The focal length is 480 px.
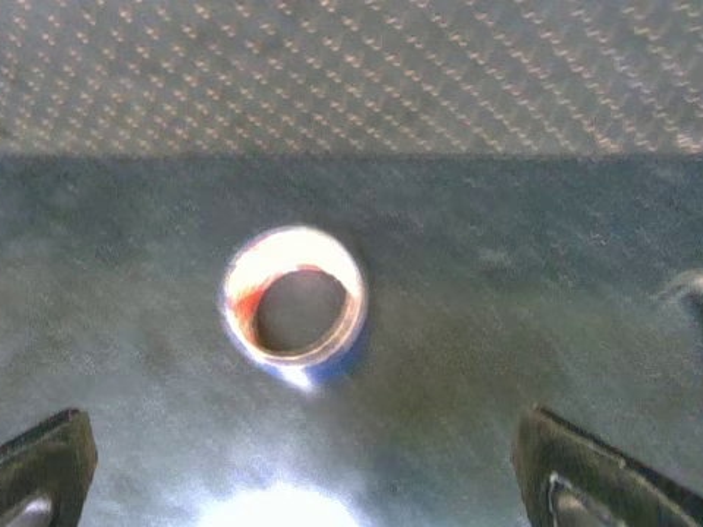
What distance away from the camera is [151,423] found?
0.311 meters

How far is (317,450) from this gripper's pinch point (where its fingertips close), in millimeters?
219

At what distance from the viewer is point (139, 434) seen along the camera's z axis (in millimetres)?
309

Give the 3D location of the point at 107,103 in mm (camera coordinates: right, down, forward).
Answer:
(-190, -126, 358)

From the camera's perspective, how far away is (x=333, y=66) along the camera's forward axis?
1.047 ft

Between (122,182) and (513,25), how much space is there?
0.317 m

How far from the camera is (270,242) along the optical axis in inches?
12.18

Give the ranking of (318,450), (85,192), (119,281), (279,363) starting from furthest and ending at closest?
(85,192) → (119,281) → (318,450) → (279,363)

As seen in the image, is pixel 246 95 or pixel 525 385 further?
pixel 246 95

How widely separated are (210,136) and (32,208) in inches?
6.70

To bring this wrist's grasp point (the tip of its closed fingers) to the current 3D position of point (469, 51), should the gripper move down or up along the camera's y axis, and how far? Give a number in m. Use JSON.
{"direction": "up", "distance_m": 0.162}

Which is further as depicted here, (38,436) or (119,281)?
(119,281)

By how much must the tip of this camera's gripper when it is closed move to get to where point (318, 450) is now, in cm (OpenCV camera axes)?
(-1.1, 8.6, 20.1)

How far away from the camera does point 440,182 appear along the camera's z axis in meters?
0.373

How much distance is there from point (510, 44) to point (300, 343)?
0.751ft

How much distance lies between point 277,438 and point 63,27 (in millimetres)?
307

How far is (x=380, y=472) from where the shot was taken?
29.3 cm

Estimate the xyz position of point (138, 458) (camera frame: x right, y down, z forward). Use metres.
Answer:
(-0.141, 0.130, 0.303)

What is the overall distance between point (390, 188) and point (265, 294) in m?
0.126

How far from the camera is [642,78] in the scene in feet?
1.034

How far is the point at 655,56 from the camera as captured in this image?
302mm

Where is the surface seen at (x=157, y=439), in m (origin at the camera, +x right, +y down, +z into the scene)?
(-0.129, 0.118, 0.307)

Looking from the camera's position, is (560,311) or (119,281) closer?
(560,311)

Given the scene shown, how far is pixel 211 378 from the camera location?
32.2 centimetres

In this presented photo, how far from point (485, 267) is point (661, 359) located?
4.58 inches

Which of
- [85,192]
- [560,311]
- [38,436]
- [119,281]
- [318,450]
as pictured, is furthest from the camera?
[85,192]

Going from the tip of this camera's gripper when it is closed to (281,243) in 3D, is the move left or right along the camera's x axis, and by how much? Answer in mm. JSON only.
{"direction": "left", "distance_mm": 37}
